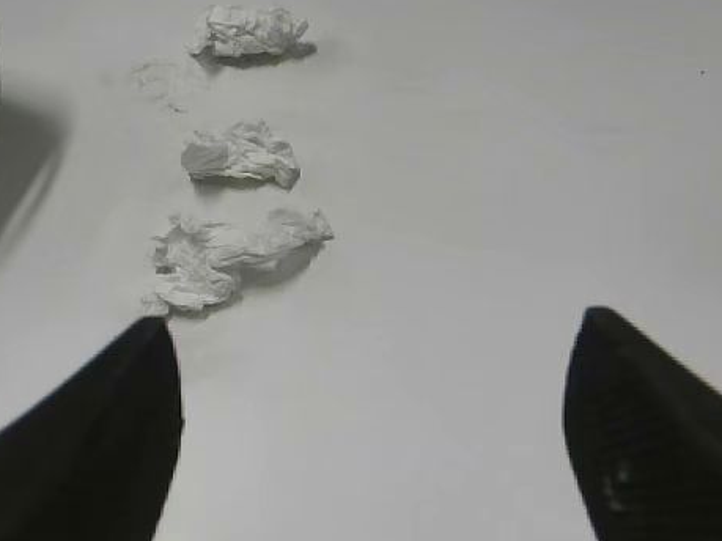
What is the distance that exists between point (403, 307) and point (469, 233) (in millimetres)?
58

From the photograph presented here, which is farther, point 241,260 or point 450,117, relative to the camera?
point 450,117

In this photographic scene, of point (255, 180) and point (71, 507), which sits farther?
point (255, 180)

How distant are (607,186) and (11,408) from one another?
31.1 centimetres

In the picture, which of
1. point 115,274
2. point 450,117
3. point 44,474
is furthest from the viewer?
point 450,117

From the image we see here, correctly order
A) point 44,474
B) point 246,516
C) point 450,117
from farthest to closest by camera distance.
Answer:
point 450,117, point 246,516, point 44,474

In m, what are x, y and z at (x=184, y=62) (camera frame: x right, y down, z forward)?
(-0.108, -0.127, 0.468)

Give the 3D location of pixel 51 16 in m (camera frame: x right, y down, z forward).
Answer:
(-0.196, -0.161, 0.489)

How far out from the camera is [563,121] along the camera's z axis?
0.448 meters

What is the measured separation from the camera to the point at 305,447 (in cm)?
32.8

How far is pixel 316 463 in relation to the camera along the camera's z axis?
1.064ft

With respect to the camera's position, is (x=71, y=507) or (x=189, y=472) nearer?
(x=71, y=507)

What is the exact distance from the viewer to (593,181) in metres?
0.421

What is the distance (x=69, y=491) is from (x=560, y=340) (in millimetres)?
305

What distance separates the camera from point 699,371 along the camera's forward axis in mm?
354

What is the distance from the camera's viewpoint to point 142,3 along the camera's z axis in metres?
0.501

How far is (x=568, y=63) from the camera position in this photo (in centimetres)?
48.0

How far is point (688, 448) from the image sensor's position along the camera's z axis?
0.083m

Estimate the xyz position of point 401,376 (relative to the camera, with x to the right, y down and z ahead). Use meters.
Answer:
(0.018, 0.047, 0.348)

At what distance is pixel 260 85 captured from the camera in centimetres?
45.8

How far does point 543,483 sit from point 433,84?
24.9cm

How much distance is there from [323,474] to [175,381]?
21.2 cm

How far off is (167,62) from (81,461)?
41.8cm
